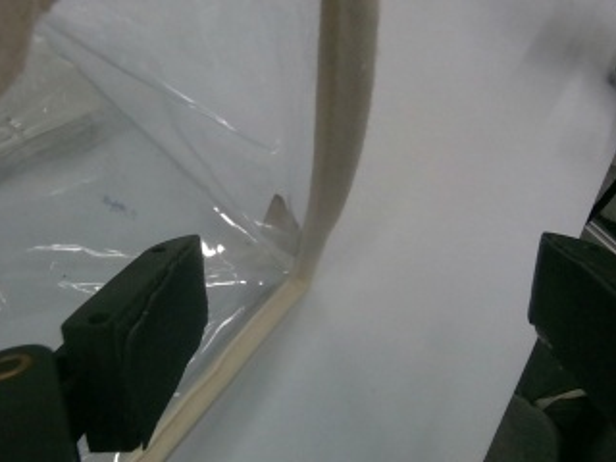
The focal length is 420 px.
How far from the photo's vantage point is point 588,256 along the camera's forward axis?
0.255ft

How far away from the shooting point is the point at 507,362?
224 mm

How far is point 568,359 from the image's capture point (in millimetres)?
79

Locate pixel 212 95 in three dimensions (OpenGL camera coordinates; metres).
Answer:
(-0.054, 0.077, -0.239)

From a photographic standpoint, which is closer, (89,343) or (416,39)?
(89,343)

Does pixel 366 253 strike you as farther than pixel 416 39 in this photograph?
No

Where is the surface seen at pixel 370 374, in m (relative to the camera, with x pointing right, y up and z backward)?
(0.030, -0.069, -0.198)

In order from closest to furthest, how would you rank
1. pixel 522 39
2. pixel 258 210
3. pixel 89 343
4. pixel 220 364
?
pixel 89 343
pixel 220 364
pixel 258 210
pixel 522 39

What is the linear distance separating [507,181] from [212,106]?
201 millimetres

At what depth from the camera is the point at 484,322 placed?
0.756 feet

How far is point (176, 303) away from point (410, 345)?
0.156 m

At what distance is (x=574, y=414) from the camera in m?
0.379

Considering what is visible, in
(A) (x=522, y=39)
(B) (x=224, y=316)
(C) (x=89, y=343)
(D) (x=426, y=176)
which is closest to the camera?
(C) (x=89, y=343)

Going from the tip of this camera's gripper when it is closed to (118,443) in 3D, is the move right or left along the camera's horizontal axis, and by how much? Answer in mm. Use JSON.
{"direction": "left", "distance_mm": 46}

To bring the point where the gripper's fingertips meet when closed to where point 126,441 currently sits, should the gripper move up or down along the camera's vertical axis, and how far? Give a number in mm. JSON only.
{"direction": "down", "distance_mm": 27}

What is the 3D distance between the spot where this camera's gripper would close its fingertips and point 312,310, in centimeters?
9.6

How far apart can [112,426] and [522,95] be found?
1.196ft

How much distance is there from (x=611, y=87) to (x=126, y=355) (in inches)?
18.63

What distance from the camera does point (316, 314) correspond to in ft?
0.665

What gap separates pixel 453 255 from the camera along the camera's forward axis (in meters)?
0.243

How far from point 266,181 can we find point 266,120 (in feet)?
0.135

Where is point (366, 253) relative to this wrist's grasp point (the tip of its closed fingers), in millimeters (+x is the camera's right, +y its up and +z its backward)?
(17, -4, -113)

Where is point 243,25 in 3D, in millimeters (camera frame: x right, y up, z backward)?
(-41, 131, -267)

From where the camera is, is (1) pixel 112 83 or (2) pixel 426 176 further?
(2) pixel 426 176

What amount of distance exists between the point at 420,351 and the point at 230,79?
186 millimetres

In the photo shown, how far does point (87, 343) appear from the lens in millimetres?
64

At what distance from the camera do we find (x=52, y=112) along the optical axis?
0.204 meters
